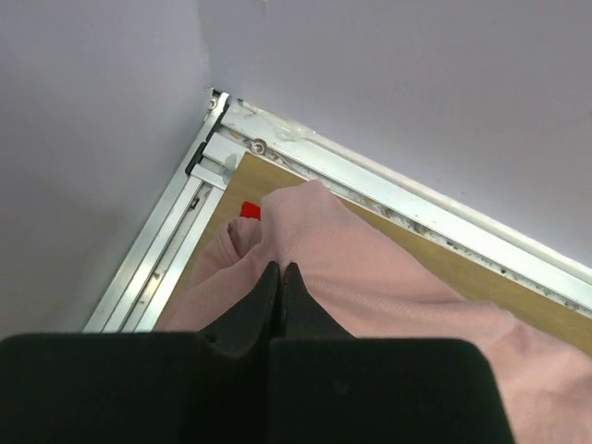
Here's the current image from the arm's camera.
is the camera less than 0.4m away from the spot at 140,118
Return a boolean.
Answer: True
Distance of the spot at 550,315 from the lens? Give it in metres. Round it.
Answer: About 0.28m
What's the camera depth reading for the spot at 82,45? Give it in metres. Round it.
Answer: About 0.14m
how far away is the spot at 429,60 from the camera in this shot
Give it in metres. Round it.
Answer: About 0.18m
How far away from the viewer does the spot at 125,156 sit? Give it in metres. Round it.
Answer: About 0.21m
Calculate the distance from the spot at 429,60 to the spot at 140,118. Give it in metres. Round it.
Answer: About 0.16m
